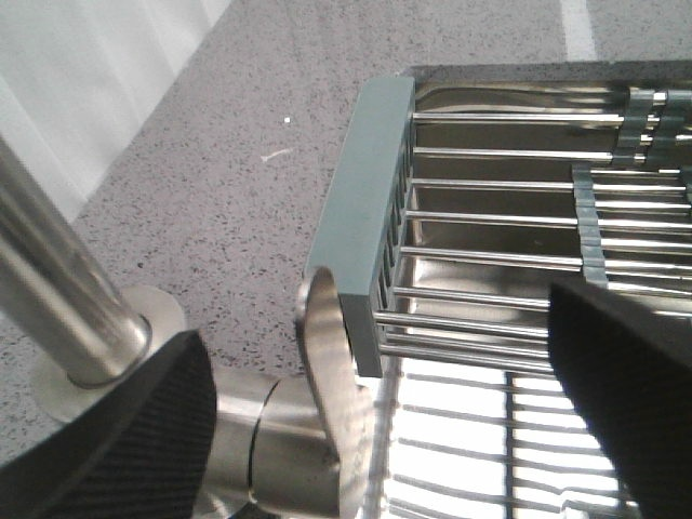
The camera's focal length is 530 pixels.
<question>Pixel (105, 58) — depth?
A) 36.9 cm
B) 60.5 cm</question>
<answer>A</answer>
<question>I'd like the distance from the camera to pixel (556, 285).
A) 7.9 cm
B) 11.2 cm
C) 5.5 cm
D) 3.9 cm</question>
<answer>B</answer>
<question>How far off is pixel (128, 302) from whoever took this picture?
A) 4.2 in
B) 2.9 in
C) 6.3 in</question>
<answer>C</answer>
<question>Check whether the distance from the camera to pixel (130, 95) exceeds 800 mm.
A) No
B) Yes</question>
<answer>A</answer>
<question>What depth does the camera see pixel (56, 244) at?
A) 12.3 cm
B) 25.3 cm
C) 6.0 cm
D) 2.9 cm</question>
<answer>A</answer>
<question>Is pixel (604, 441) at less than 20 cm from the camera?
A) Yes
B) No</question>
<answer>A</answer>
